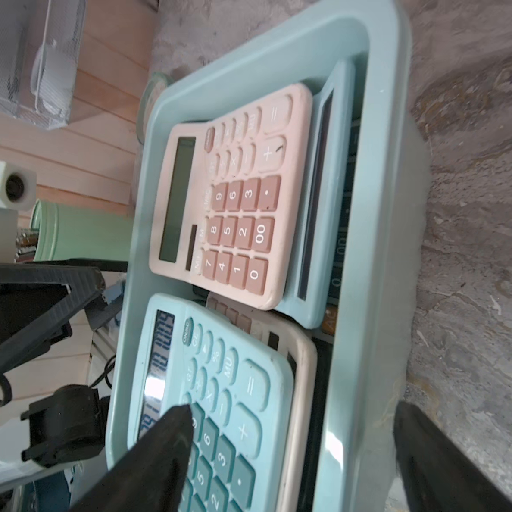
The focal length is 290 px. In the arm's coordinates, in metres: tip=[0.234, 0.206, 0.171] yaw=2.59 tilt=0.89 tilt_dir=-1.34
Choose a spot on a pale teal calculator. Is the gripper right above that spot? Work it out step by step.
Pale teal calculator: at (204, 365)
Spot straight below the gripper: (323, 407)
Error right in the image ≈ -0.084 m
Error up in the image ≈ 0.000 m
Image right, in the arm's axes = (cos(yaw), sin(yaw)) = (cos(2.59), sin(2.59)) = (-0.852, 0.524)
Image up, in the arm's axes = (-sin(yaw), cos(yaw)) = (-0.524, -0.852)
Move = error right * image right + error up * image up = -0.084 * (-0.852, 0.524) + 0.000 * (-0.524, -0.852) = (0.072, -0.044) m
Target = tip + move = (0.234, 0.206) + (0.072, -0.044) = (0.306, 0.162) m
Length of the move = sqrt(0.072^2 + (-0.044)^2) = 0.084 m
Lined up (within 0.02 m)? 0.084 >= 0.02, so no
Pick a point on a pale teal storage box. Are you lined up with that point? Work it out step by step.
Pale teal storage box: at (359, 29)
Spot straight below the gripper: (323, 407)
Error right in the image ≈ 0.012 m
Error up in the image ≈ 0.142 m
Image right, in the arm's axes = (cos(yaw), sin(yaw)) = (cos(2.59), sin(2.59)) = (-0.852, 0.524)
Image up, in the arm's axes = (-sin(yaw), cos(yaw)) = (-0.524, -0.852)
Move = error right * image right + error up * image up = 0.012 * (-0.852, 0.524) + 0.142 * (-0.524, -0.852) = (-0.085, -0.115) m
Target = tip + move = (0.234, 0.206) + (-0.085, -0.115) = (0.149, 0.091) m
Length of the move = sqrt((-0.085)^2 + (-0.115)^2) = 0.143 m
Lined up (within 0.02 m)? 0.143 >= 0.02, so no
